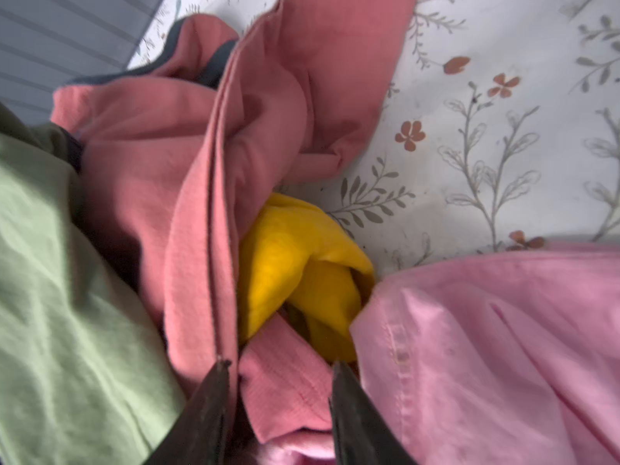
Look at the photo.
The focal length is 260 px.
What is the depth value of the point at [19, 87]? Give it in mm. 383 mm
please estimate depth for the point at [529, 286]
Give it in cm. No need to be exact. 13 cm
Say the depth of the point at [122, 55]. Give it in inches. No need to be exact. 16 in
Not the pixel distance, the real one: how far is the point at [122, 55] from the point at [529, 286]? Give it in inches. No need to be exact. 23 in
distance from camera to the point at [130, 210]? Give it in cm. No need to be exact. 9 cm
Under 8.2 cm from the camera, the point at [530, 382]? no
